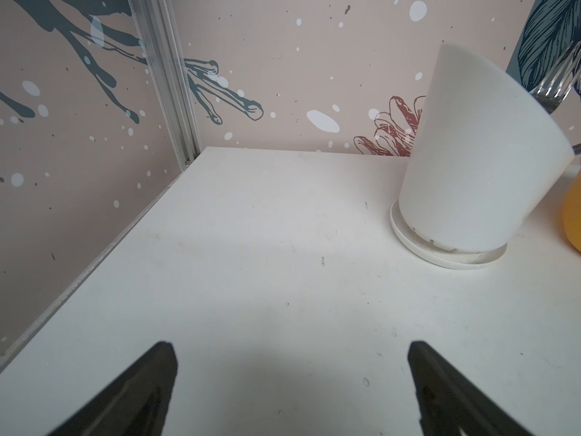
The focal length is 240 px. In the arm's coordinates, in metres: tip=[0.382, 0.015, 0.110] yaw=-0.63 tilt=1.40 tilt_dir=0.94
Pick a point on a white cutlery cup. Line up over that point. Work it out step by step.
White cutlery cup: at (492, 153)
Going straight down, the gripper lands at: (295, 434)
Gap right in the picture ≈ 0.147 m
Gap up in the picture ≈ 0.122 m
Picture right, in the arm's axes = (cos(yaw), sin(yaw)) = (cos(-0.63), sin(-0.63)) = (0.808, -0.589)
Picture up, in the arm's axes = (-sin(yaw), cos(yaw)) = (0.589, 0.808)
Move = gap right × picture right + gap up × picture up = 0.147 × (0.808, -0.589) + 0.122 × (0.589, 0.808) = (0.191, 0.012) m
Target = tip + move = (0.382, 0.015) + (0.191, 0.012) = (0.573, 0.027) m
Distance to move = √(0.191² + 0.012²) = 0.191 m
Already lined up (within 0.02 m)? 0.191 ≥ 0.02, so no
